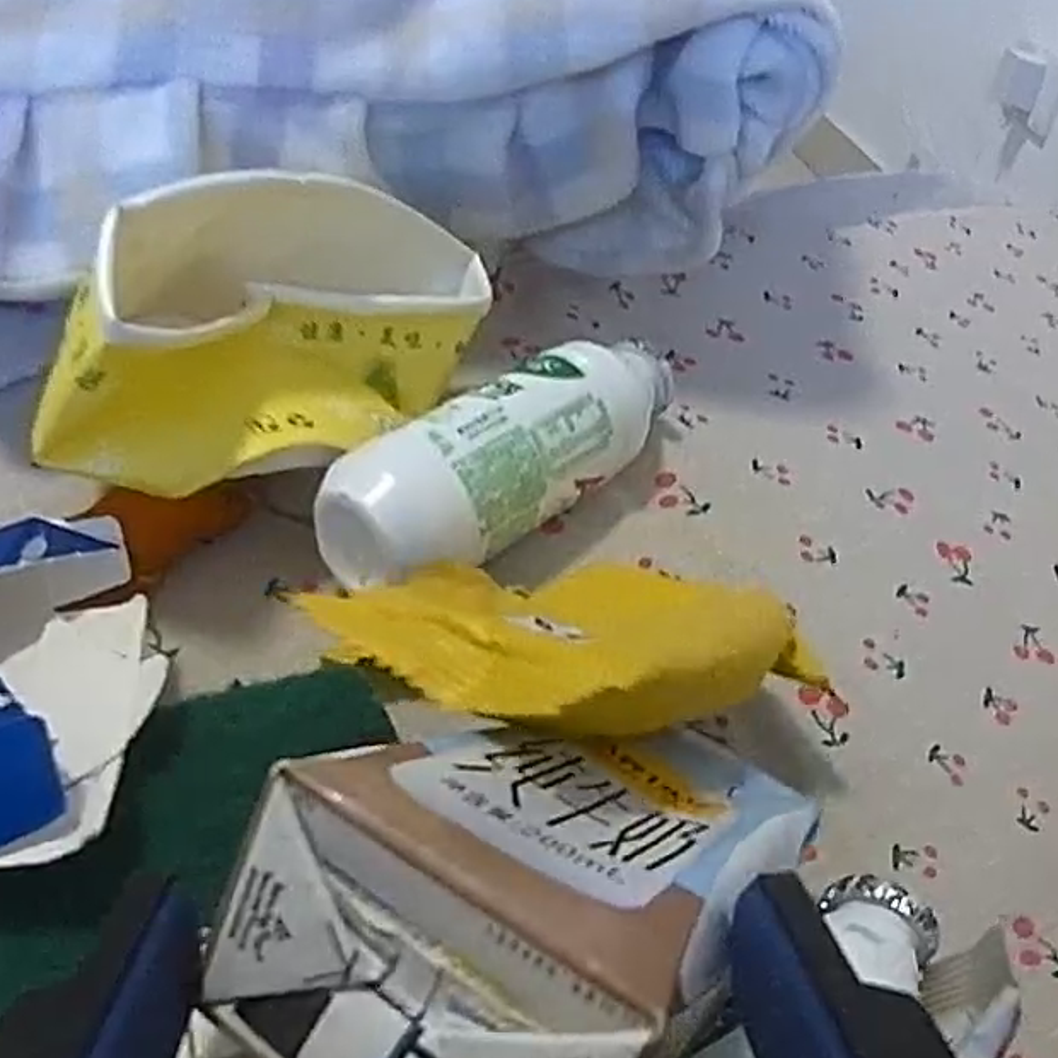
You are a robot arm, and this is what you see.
[INFO] the white bottle at (x=490, y=463) aperture needed: 0.037 m
[INFO] closest between the green sponge and the cherry-print cloth: the green sponge
